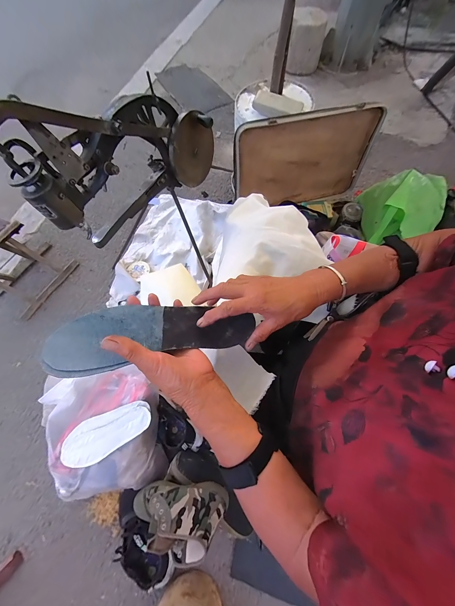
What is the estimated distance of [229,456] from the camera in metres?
0.263

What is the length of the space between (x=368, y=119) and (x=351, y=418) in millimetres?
1026

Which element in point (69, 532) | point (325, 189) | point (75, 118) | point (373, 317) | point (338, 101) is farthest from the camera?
point (338, 101)

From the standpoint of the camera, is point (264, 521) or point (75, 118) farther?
point (75, 118)

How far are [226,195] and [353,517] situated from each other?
125.0 centimetres

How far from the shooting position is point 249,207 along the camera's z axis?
60.2 cm

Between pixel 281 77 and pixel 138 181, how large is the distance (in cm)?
93.3

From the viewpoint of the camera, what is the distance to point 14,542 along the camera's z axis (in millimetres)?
734

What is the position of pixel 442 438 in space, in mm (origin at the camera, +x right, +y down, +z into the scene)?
(145, 92, 162)

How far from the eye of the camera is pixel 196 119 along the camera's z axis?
611mm

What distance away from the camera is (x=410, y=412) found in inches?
7.42

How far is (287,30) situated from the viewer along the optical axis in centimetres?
71.4

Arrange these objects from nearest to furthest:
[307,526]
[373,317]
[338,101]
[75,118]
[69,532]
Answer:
1. [307,526]
2. [373,317]
3. [75,118]
4. [69,532]
5. [338,101]

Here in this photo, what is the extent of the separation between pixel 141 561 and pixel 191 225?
3.654ft

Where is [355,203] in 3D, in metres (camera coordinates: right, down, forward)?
(0.535, -0.416, 1.002)

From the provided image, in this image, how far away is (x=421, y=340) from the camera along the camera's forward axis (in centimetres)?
22.3

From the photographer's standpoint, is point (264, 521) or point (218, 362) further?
point (218, 362)

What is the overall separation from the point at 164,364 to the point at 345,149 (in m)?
1.068

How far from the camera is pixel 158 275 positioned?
505 mm

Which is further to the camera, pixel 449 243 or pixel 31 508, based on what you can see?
pixel 31 508

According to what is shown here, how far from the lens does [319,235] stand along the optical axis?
0.897m

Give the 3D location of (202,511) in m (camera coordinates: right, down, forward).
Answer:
(-0.059, 0.498, 0.571)

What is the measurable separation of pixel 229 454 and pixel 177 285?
1.104 ft
